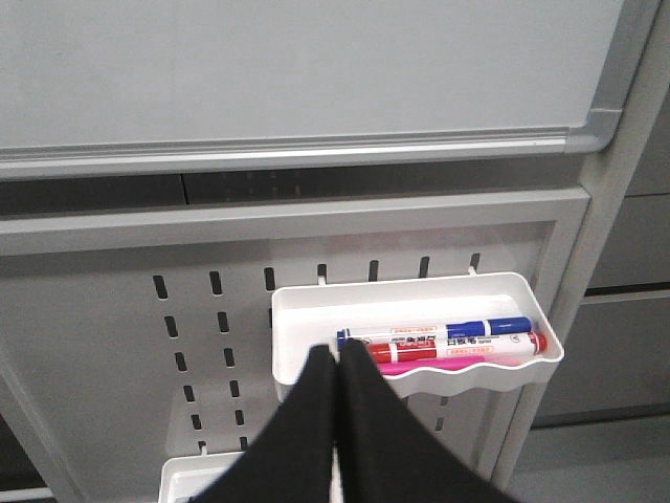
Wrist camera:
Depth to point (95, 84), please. 27.9 centimeters.
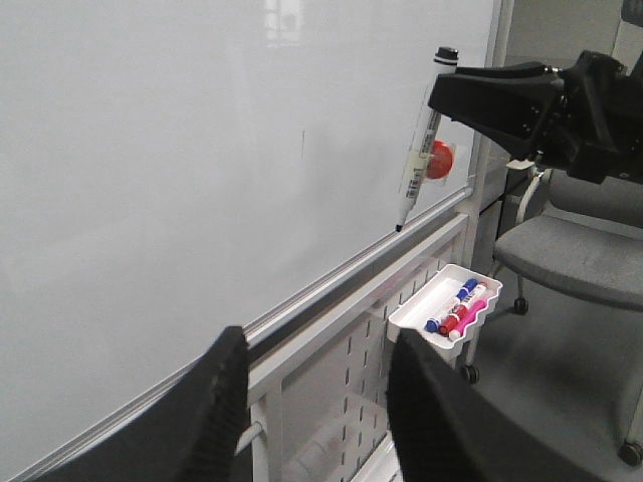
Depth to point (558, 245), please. 148.0 centimeters.
